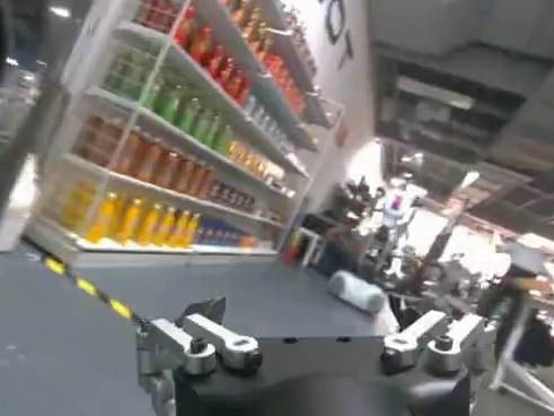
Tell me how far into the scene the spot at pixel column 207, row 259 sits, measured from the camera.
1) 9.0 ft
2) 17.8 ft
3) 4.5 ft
1) 9.0 ft

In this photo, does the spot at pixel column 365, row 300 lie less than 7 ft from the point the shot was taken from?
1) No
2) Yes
1) No

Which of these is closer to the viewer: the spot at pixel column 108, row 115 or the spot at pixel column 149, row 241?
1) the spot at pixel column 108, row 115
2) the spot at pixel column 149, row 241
1) the spot at pixel column 108, row 115

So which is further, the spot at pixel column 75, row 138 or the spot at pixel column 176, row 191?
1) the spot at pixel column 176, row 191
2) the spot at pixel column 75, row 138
1) the spot at pixel column 176, row 191

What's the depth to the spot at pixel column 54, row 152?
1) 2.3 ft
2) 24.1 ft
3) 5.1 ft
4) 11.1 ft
3) 5.1 ft

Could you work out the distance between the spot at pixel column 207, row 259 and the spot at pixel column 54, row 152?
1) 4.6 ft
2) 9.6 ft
1) 4.6 ft

